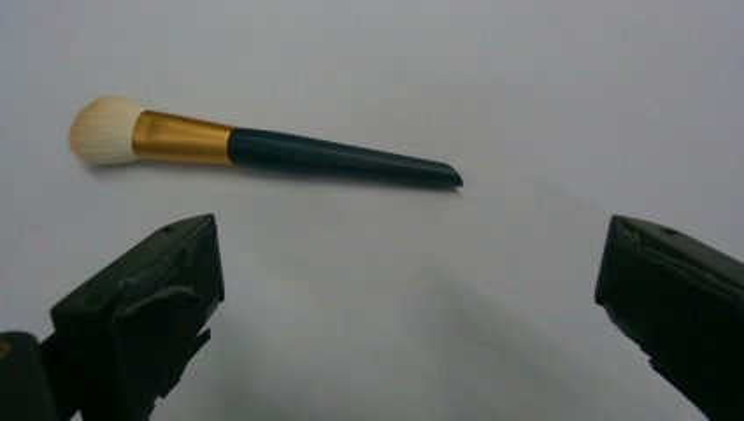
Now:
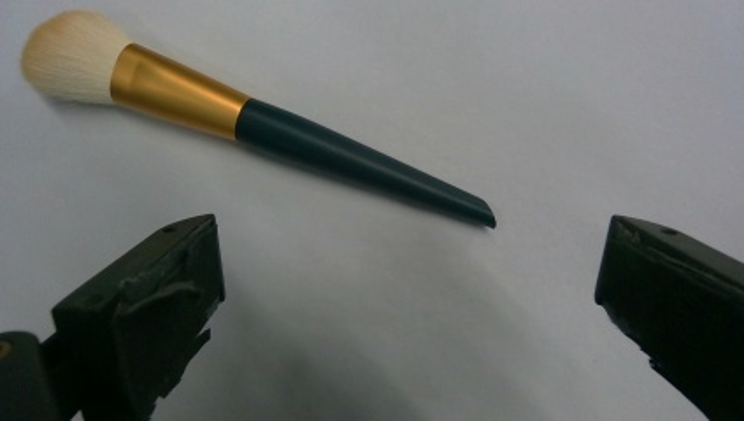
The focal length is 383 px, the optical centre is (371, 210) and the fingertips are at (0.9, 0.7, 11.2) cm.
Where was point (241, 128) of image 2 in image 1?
[232, 149]
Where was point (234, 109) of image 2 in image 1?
[224, 136]
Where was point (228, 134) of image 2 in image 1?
[223, 158]
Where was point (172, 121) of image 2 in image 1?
[180, 160]
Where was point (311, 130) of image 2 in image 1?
[288, 139]
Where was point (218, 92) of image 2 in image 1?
[211, 127]
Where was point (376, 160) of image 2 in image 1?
[347, 150]
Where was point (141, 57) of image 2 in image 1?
[153, 116]
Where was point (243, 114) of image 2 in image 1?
[231, 138]
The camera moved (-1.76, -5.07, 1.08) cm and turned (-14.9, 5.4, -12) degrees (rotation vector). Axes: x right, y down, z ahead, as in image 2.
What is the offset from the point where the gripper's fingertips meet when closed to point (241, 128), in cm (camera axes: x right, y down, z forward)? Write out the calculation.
Same point in image 1: (232, 149)
Lens distortion: small
Without the rotation = (232, 149) rotated by (14.9, -5.4, 12) degrees = (204, -1)
Disparity in y = -1 - 128 = -129 px
Pixels from centre = -1 - 210 = -211 px
Depth = (focal length × move down - pixels from centre × move ahead) / disparity = (383 × (-5.07) - (-211) × 1.08) / (-129) = (-1941.81 - (-227.88)) / (-129) = -1713.93 / (-129) = 13.3 cm
Right of the camera = (x - centre x) × depth / focal length = (241 - 371) × 13.3 / 383 = -4.5 cm
Down from the camera = (y - centre y) × depth / focal length = (128 - 210) × 13.3 / 383 = -2.8 cm
From the fingertips = (right, down, depth) - fingertips = (-4.5, -2.8, 13.3) - (0.9, 0.7, 11.2) = (-5.4, -3.5, 2.1) cm
If I closed now, would that point be between the fingertips? no
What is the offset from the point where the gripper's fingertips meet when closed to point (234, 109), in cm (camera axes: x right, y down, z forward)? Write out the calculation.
Same point in image 1: (224, 136)
Lens distortion: small
Without the rotation = (224, 136) rotated by (14.9, -5.4, 12) degrees = (196, -20)
Disparity in y = -20 - 109 = -129 px
Pixels from centre = -20 - 210 = -230 px
Depth = (focal length × move down - pixels from centre × move ahead) / disparity = (383 × (-5.07) - (-230) × 1.08) / (-129) = (-1941.81 - (-248.4)) / (-129) = -1693.41 / (-129) = 13.1 cm
Right of the camera = (x - centre x) × depth / focal length = (234 - 371) × 13.1 / 383 = -4.7 cm
Down from the camera = (y - centre y) × depth / focal length = (109 - 210) × 13.1 / 383 = -3.5 cm
From the fingertips = (right, down, depth) - fingertips = (-4.7, -3.5, 13.1) - (0.9, 0.7, 11.2) = (-5.6, -4.2, 1.9) cm
If I closed now, would that point be between the fingertips? no
